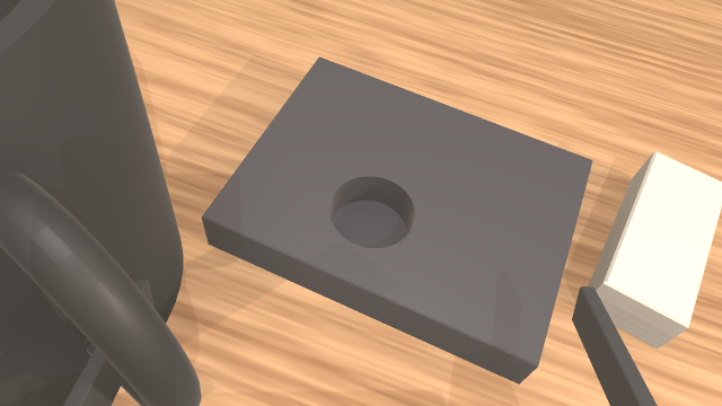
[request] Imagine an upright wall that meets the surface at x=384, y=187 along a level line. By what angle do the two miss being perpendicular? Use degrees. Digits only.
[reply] 90
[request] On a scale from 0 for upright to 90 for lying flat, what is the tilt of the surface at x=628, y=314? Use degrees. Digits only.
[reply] 0
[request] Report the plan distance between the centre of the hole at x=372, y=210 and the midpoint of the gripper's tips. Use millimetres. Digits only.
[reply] 42
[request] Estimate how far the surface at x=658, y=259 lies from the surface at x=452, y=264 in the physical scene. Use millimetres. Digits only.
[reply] 64
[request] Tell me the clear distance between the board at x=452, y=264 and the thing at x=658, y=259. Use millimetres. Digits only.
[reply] 11
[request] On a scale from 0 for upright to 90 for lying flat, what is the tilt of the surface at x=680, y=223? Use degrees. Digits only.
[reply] 90
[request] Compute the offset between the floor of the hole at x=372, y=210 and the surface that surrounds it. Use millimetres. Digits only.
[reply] 14
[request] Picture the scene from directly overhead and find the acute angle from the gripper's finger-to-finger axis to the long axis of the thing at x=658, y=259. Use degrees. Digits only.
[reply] 60
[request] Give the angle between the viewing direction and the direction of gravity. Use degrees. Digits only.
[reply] 34
